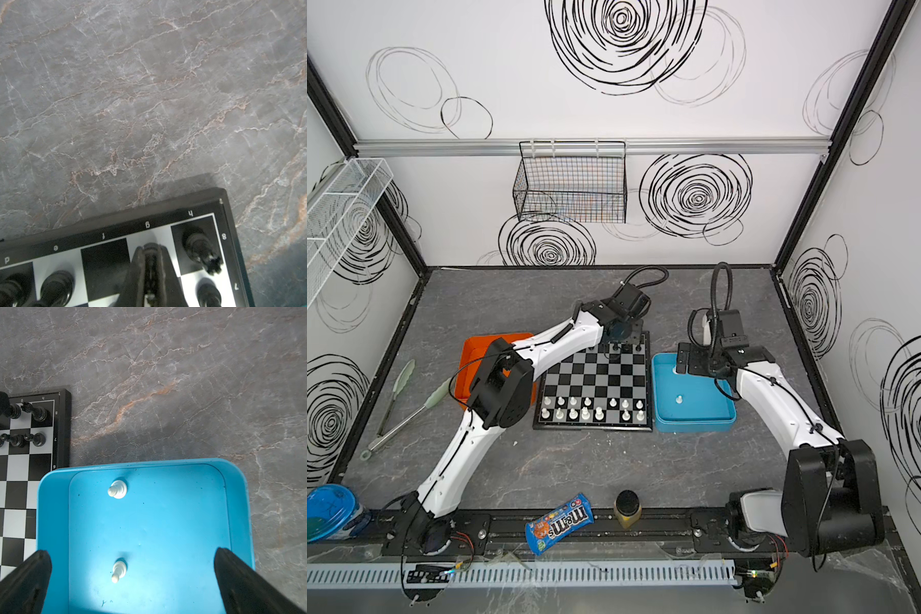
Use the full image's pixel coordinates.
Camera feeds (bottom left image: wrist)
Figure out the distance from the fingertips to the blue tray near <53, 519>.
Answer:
Looks like 121 mm.
